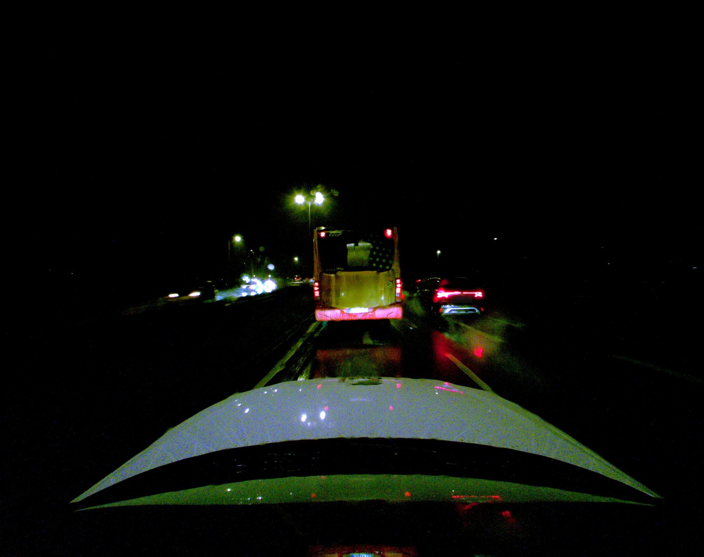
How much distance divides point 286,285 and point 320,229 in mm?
11581

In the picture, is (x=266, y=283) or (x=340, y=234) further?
(x=266, y=283)

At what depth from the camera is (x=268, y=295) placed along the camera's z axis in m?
12.2

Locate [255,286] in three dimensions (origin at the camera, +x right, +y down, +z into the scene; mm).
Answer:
(-14593, 1390, 37884)

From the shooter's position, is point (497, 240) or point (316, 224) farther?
point (497, 240)

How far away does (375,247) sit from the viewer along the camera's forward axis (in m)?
7.27

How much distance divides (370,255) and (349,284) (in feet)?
3.20

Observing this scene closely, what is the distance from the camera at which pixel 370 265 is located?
7277 mm

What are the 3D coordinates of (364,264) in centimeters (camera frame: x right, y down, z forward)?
(22, -35, 728)

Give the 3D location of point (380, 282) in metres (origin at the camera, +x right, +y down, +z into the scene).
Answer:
(0.65, 0.17, 7.28)

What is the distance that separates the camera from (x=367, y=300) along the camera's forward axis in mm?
7258

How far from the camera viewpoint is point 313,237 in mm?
7284

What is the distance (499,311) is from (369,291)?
3.31m

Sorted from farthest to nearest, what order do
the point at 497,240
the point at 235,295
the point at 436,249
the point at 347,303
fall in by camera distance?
the point at 497,240
the point at 436,249
the point at 235,295
the point at 347,303

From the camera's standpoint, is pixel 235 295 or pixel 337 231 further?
pixel 235 295

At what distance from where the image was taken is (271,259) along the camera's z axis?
55.5 m

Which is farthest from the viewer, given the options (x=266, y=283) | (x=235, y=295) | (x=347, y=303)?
(x=266, y=283)

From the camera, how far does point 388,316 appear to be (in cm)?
727

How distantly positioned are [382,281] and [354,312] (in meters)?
1.13

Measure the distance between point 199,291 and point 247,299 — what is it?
461 inches

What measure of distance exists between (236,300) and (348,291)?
4.42 m

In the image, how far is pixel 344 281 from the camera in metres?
7.25

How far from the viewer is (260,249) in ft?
206
